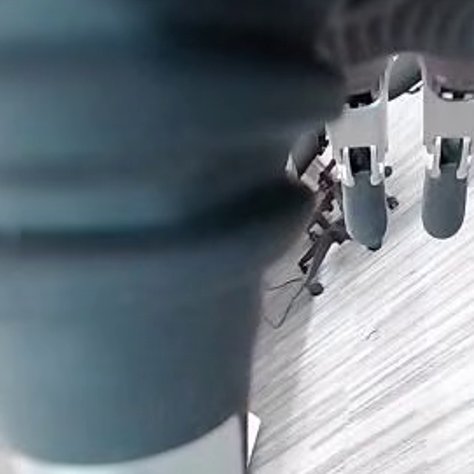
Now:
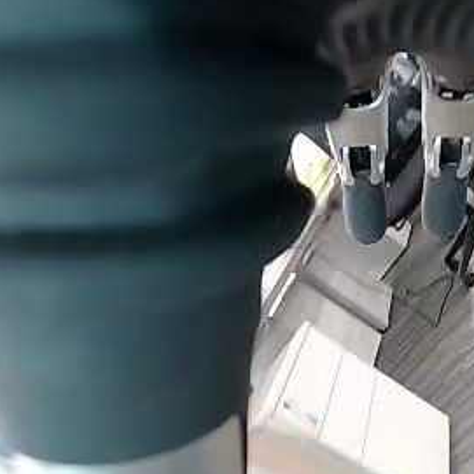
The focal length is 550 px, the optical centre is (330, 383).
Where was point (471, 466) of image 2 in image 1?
[266, 469]
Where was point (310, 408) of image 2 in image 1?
hidden
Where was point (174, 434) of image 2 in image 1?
on the gripper
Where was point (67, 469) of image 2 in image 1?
on the gripper
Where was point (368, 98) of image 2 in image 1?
on the gripper
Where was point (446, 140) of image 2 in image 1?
on the gripper
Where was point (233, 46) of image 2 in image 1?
on the gripper
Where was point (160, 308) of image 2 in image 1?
on the gripper
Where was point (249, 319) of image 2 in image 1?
on the gripper
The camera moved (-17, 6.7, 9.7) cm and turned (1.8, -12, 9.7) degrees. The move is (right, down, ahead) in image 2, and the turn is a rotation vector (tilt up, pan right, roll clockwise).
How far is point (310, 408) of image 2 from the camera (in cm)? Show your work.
Match in image 1: hidden, so can't triangulate
Estimated depth ≈ 139.8 cm
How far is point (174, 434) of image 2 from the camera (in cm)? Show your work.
Match in image 1: it moves with the camera, so can't triangulate
Estimated depth ≈ 6.3 cm
